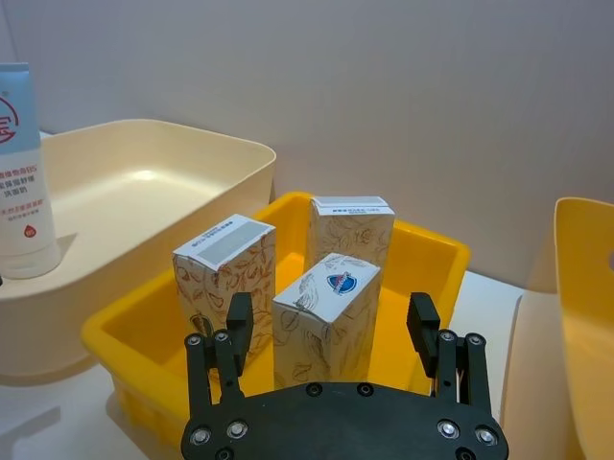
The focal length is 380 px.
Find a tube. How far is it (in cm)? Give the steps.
Location: (29, 244)
Endpoints: (30, 76), (30, 277)
Span in the image = 277 - 76 = 201 px
True span ≈ 17.3 cm
Depth = focal length · true span / span in the image = 380 · 17.3 / 201 = 32.7 cm
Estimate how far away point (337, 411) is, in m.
0.113
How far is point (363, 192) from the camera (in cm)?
44.7
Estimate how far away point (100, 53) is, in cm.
54.8
